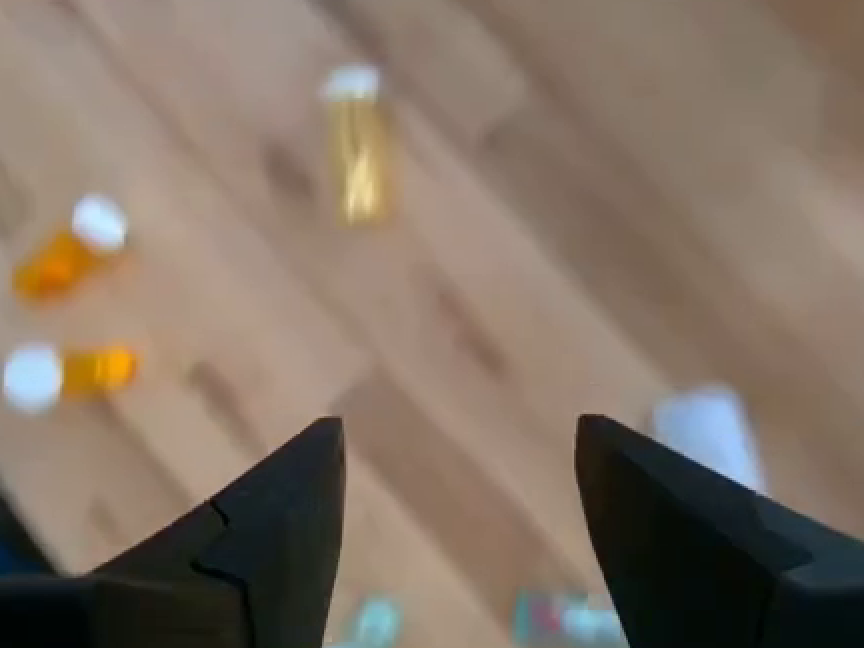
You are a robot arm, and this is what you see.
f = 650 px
Q1. Turn this picture upside down. Is the small yellow bottle near x=359, y=121 then on the right or left of the white cap near x=33, y=367?
A1. left

Q2. Suppose the picture is reflected across a vertical line. Would the small yellow bottle near x=359, y=121 then sit to the right or left of the white cap near x=33, y=367?
A2. left

